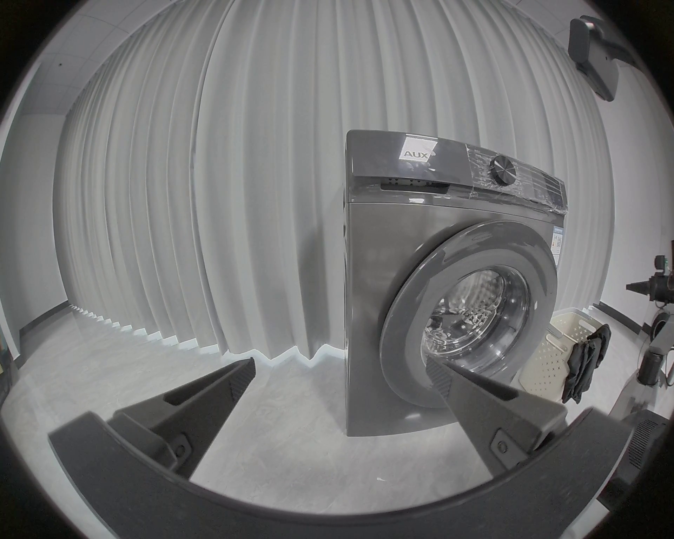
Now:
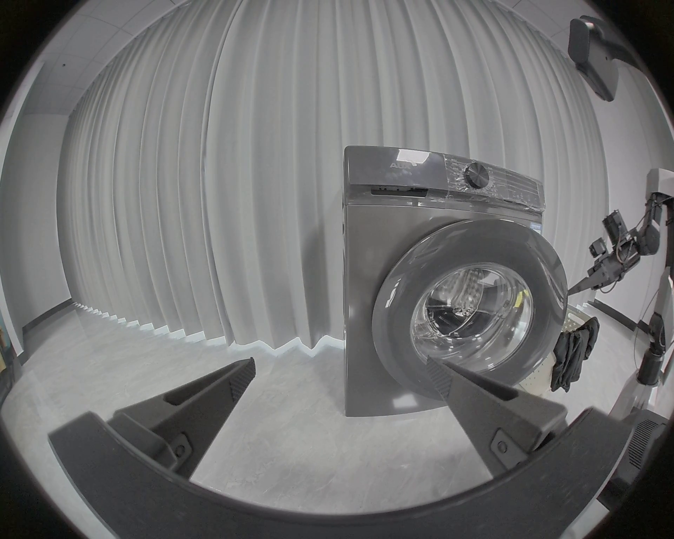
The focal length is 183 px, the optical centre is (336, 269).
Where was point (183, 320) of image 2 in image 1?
[175, 326]
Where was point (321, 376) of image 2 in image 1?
[319, 389]
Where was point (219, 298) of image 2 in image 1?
[211, 304]
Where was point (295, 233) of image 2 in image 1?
[291, 235]
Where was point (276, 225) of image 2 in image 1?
[270, 226]
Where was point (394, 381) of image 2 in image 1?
[400, 397]
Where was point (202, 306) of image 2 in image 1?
[194, 313]
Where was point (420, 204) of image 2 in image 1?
[436, 202]
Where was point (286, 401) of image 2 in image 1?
[283, 417]
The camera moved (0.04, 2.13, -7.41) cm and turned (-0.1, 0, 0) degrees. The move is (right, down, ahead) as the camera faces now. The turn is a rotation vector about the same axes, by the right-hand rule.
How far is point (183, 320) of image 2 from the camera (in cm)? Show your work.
In image 1: (175, 326)
Lens distortion: too large to triangulate
Estimated depth ≈ 94.3 cm
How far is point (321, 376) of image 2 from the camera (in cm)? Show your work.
In image 1: (319, 389)
Lens distortion: too large to triangulate
Estimated depth ≈ 78.7 cm
